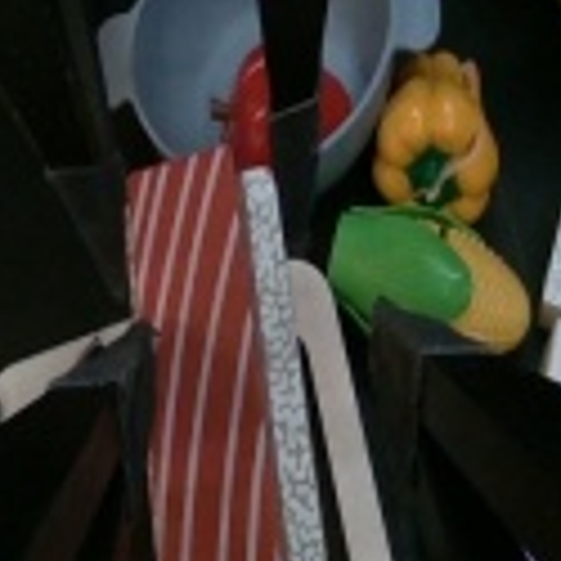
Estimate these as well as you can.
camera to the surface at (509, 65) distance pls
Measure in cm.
~34.8 cm
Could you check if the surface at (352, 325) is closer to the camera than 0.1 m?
no
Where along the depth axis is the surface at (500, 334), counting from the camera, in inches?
~11.1 in
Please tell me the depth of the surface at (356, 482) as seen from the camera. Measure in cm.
~27.1 cm
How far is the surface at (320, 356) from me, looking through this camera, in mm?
~286 mm
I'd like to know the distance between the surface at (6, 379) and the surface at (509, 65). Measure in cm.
~26.5 cm
